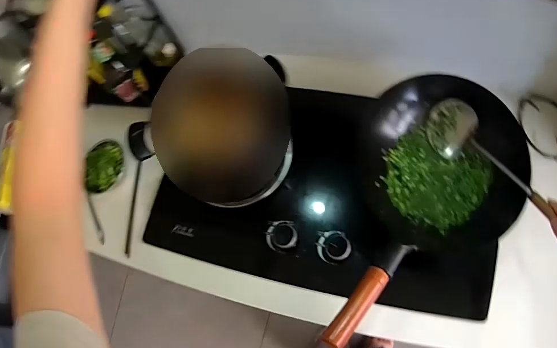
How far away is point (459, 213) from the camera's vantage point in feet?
1.824

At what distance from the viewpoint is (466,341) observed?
530 mm

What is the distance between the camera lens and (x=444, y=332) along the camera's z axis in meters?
0.551

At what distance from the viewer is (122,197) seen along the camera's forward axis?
0.791 metres

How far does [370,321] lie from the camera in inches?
23.20

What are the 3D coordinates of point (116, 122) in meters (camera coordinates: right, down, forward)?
(-0.453, -0.150, 0.907)

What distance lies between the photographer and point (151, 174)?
787 millimetres

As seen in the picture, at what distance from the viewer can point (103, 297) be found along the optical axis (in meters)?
1.397

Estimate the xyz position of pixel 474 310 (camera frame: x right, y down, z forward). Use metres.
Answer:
(0.373, 0.249, 0.548)

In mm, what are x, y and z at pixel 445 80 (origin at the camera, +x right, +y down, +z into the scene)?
(294, -167, 550)

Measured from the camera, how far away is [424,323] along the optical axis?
0.568 meters

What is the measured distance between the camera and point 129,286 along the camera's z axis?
4.995ft
